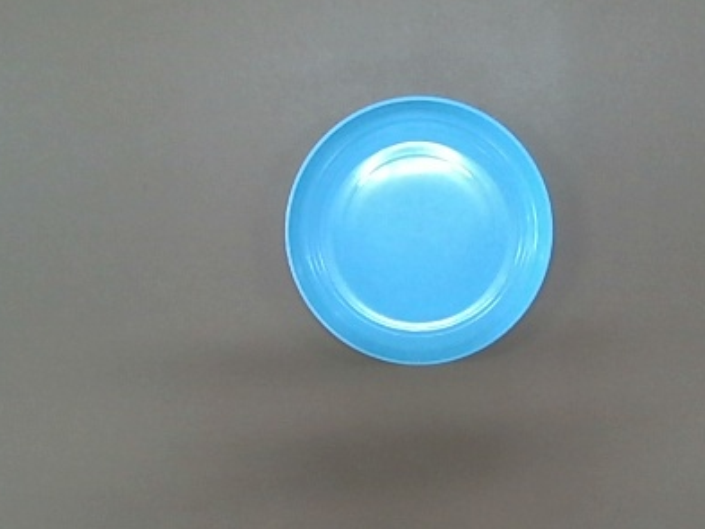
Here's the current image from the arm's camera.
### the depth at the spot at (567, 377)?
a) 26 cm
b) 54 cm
b) 54 cm

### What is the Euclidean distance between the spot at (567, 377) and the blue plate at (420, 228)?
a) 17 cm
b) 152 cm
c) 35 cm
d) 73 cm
a) 17 cm

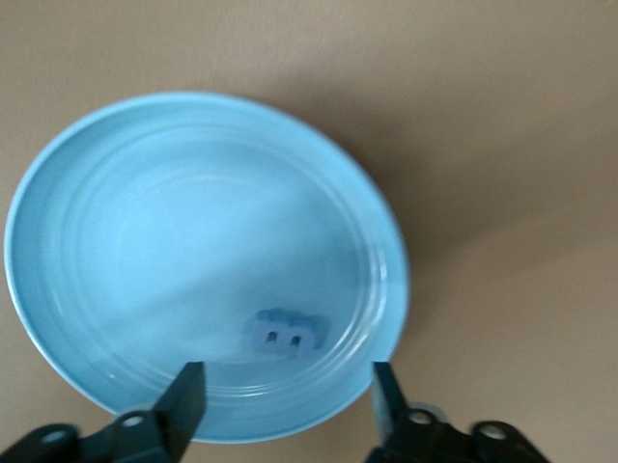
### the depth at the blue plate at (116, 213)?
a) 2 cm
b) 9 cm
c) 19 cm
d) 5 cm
c) 19 cm

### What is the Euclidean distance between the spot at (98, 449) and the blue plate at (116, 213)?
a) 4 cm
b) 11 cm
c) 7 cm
b) 11 cm

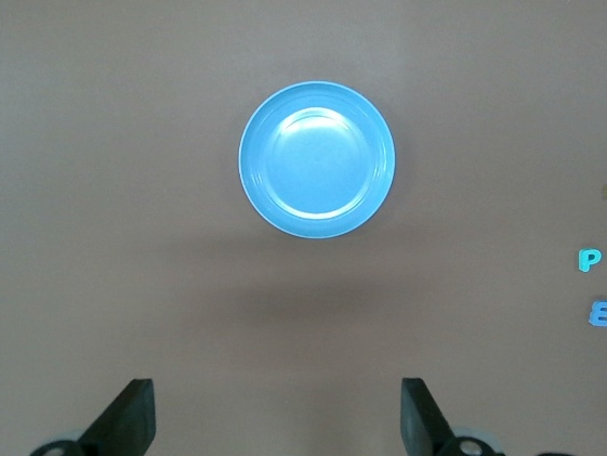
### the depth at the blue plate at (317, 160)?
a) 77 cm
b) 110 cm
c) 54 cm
c) 54 cm

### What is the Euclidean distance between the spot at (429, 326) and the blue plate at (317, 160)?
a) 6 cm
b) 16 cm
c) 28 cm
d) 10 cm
c) 28 cm

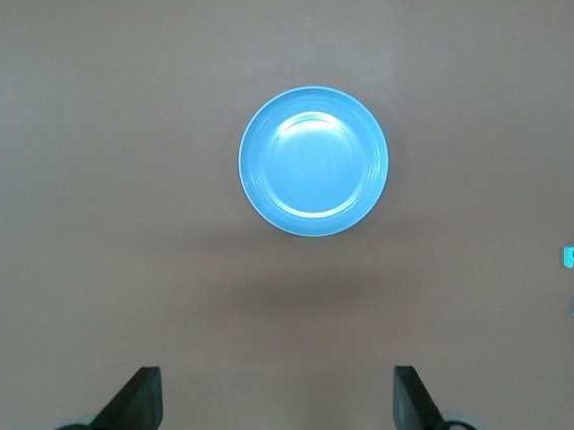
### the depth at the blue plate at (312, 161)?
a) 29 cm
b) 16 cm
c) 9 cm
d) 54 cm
d) 54 cm

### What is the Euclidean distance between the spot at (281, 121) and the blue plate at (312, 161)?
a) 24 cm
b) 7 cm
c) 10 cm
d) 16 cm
b) 7 cm

